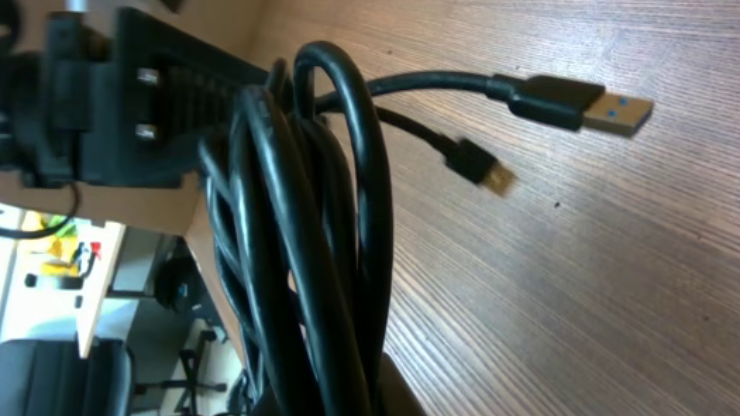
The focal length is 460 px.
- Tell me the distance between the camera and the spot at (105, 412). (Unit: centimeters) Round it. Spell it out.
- two hundred seventeen centimetres
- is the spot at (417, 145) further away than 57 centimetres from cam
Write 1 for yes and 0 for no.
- 0
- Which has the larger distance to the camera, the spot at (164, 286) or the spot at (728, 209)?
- the spot at (164, 286)
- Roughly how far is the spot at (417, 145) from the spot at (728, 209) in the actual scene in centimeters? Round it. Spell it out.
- twenty-four centimetres
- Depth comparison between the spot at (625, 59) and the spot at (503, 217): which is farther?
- the spot at (503, 217)
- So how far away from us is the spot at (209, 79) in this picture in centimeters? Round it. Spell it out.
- eighteen centimetres
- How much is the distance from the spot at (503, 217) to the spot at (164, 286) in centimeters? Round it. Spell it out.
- two hundred twenty-eight centimetres
